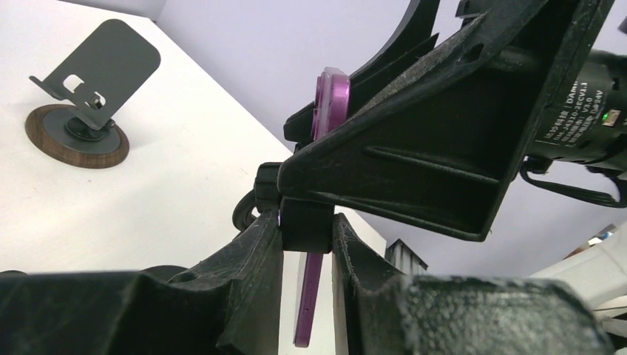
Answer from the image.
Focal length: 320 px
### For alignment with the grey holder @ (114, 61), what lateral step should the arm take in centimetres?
19.6 cm left

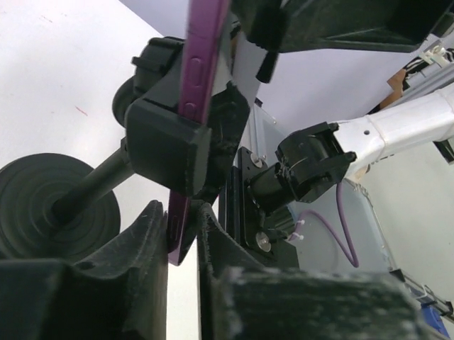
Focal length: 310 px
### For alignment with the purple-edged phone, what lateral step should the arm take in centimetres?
0.8 cm right

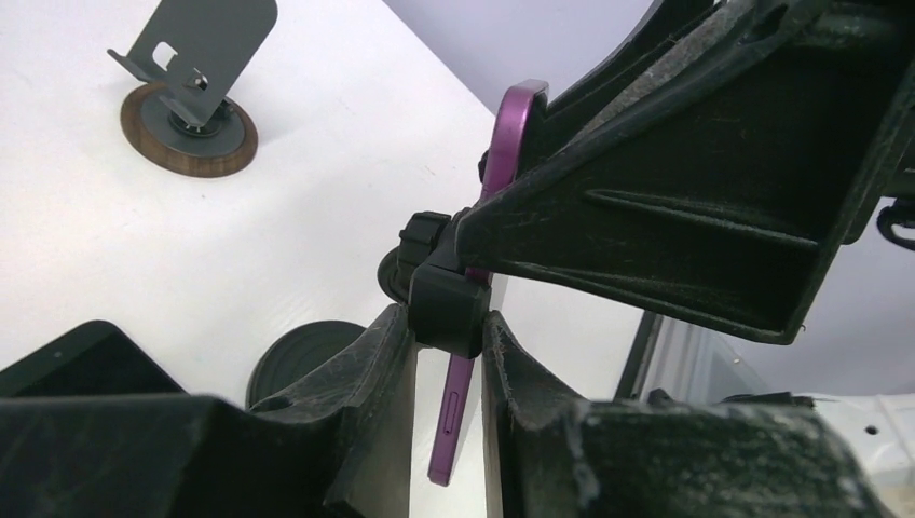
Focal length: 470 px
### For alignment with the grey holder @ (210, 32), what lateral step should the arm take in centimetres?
16.1 cm left

